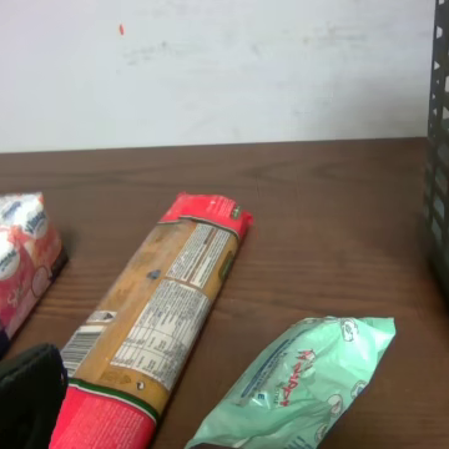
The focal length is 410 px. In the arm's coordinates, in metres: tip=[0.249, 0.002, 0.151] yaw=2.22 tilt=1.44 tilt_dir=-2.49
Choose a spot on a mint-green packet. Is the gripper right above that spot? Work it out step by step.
Mint-green packet: pixel (298, 387)
Going straight down, the gripper lands: below the picture
Offset right in the picture ~ 0.018 m
Offset up in the picture ~ 0.075 m
Picture right, in the arm's axes = (cos(yaw), sin(yaw)) = (cos(2.22), sin(2.22)) = (-0.605, 0.797)
Picture up, in the arm's axes = (-sin(yaw), cos(yaw)) = (-0.797, -0.605)
Move = offset right * picture right + offset up * picture up = 0.018 * (-0.605, 0.797) + 0.075 * (-0.797, -0.605) = (-0.071, -0.031) m
New position = tip + move = (0.249, 0.002) + (-0.071, -0.031) = (0.178, -0.029) m
Distance to move = sqrt((-0.071)**2 + (-0.031)**2) = 0.077 m
Lined up (within 0.02 m)? 0.077 >= 0.02, so no
